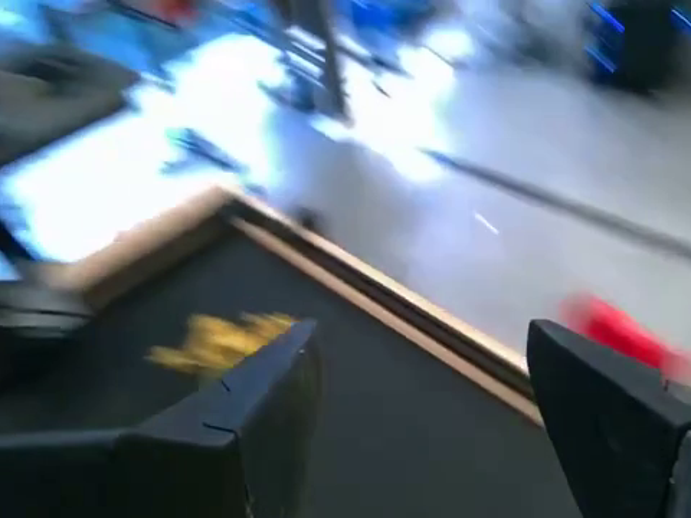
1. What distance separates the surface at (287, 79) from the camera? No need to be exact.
~10 ft.
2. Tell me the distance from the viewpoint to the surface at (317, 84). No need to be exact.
~9 ft.
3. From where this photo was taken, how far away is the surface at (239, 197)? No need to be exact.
~3 ft.
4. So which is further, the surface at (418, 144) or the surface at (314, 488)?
The surface at (418, 144).
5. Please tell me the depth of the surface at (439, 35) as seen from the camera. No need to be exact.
~12 ft.
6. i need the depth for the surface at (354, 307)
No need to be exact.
~2 ft.
